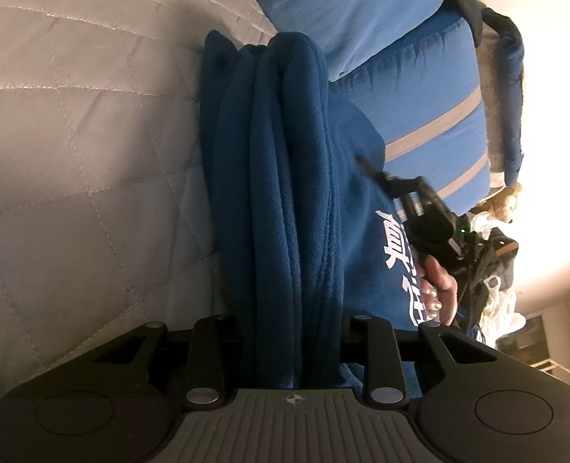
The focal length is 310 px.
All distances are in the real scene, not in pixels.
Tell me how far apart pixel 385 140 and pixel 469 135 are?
22.8 centimetres

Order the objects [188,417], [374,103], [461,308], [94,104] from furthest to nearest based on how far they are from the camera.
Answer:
[461,308], [374,103], [94,104], [188,417]

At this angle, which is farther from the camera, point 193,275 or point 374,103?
point 374,103

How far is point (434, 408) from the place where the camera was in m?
0.05

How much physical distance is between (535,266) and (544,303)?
1.97 metres

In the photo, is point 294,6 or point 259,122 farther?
point 294,6

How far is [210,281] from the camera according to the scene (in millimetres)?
133

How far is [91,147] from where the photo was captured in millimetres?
91

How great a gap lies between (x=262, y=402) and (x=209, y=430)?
0.01 metres

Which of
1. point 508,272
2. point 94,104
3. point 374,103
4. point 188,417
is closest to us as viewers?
point 188,417

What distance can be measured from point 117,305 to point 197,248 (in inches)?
1.98

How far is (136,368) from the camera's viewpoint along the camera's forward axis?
0.06 m

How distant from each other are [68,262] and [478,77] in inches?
27.48

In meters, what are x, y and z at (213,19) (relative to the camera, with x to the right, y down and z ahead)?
(-0.061, -0.176, 0.208)

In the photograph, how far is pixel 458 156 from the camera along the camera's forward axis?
0.61 m

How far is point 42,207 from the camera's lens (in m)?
0.07

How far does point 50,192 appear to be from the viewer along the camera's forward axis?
7.3cm

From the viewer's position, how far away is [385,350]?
0.256 ft

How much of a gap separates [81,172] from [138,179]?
2.6 centimetres

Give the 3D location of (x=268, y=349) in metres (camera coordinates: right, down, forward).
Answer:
(-0.005, 0.039, 0.096)

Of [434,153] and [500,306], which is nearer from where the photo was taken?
[434,153]

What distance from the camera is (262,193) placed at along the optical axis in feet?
0.37

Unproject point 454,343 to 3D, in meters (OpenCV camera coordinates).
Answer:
(0.052, 0.034, 0.080)
